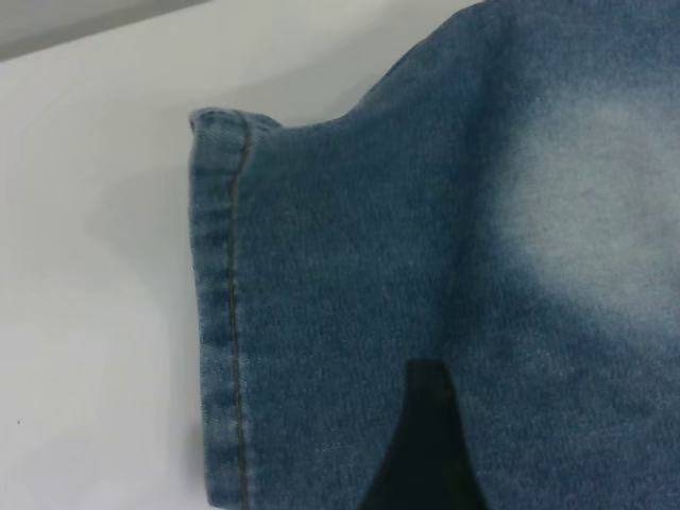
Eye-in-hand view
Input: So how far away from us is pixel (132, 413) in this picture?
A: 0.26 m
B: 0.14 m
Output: A
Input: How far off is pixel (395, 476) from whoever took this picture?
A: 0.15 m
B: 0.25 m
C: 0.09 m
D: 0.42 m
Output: C
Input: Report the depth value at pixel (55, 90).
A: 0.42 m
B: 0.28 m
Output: B
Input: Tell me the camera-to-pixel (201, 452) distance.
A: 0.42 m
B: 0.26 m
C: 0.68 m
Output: B
